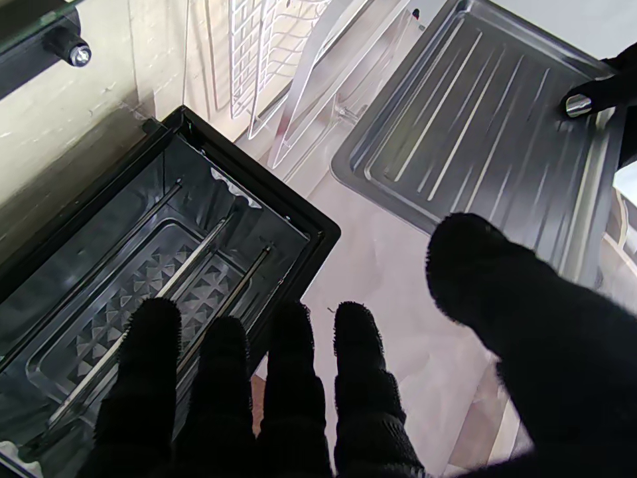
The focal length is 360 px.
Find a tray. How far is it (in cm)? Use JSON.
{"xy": [465, 145], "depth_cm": 24.4}
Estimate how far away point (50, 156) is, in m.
0.232
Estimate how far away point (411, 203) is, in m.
0.221
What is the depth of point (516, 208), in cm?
23.6
